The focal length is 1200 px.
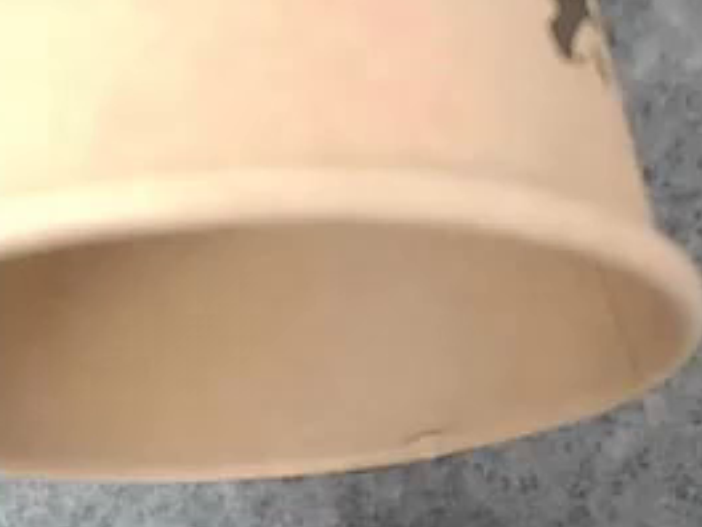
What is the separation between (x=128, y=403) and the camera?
0.122 metres

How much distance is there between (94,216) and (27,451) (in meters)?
0.051

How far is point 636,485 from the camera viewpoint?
0.427 feet

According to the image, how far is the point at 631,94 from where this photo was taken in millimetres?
138

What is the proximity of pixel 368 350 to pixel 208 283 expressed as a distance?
0.061 ft

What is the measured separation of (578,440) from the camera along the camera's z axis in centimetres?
13.2

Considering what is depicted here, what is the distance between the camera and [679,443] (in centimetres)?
13.1

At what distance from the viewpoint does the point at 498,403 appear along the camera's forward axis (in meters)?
0.123

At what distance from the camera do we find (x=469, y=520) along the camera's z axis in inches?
5.13

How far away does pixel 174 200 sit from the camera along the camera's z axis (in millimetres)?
68

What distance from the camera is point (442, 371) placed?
12.7 centimetres

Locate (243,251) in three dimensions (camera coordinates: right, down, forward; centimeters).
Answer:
(-1.2, -0.1, 13.2)

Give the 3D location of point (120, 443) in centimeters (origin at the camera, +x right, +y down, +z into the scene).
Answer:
(-2.3, 1.8, 12.0)

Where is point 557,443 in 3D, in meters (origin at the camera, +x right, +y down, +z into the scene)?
(0.023, 0.020, 0.131)
